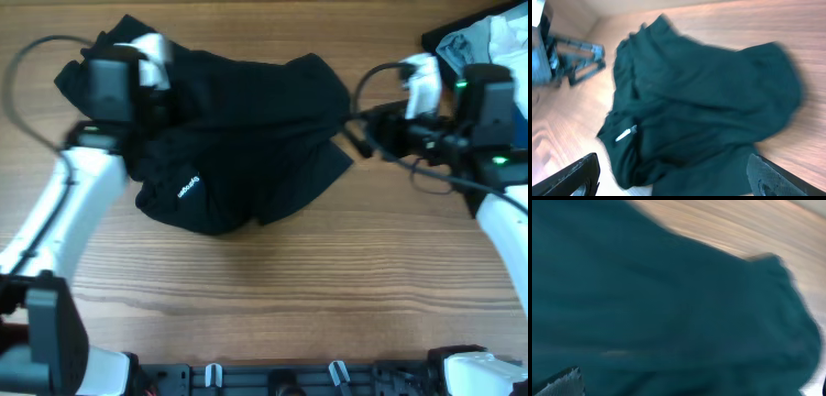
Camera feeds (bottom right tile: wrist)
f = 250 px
The remaining forward travel before the fingers are even with the cloth at <651, 305> is 6.6 in.
The TCP must translate sideways to align with the cloth at <651, 305>, by 2.3 in to the left.
